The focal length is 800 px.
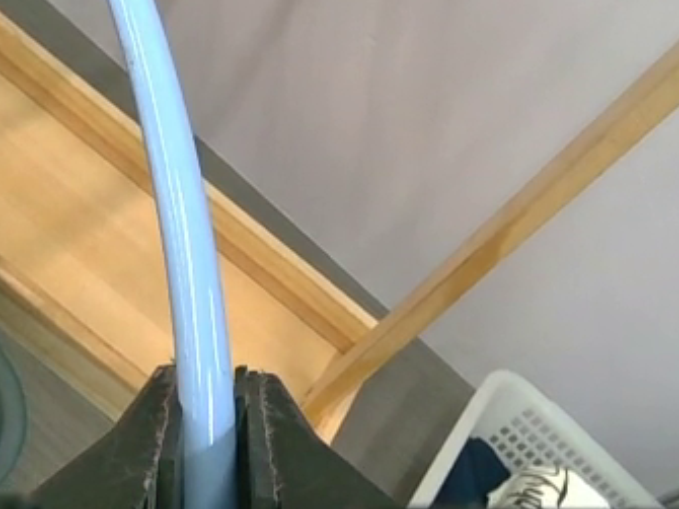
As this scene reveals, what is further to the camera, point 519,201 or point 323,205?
point 323,205

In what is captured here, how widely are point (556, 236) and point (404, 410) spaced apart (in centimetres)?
21.6

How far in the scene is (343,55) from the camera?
0.754 m

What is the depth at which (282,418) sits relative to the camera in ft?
0.365

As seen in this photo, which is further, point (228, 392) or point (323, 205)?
point (323, 205)

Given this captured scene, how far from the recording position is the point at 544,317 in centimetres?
79.4

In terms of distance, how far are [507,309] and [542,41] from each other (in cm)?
26.1

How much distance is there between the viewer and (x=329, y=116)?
2.589ft

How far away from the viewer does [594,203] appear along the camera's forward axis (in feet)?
2.374

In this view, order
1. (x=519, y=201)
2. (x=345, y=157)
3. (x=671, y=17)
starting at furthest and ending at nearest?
(x=345, y=157)
(x=671, y=17)
(x=519, y=201)

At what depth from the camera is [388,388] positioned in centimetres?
78.6

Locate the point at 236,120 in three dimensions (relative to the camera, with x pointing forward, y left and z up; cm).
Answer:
(83.6, 11.0, 14.0)

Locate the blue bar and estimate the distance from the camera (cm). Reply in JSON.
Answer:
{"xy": [165, 108], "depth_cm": 12.5}

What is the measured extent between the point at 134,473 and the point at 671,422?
0.791m

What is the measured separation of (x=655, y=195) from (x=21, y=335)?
52.8 centimetres

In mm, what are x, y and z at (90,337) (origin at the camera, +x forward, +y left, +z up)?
(569, 185, -62)

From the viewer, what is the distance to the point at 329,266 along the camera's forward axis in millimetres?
852

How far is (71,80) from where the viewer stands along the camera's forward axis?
72.6cm
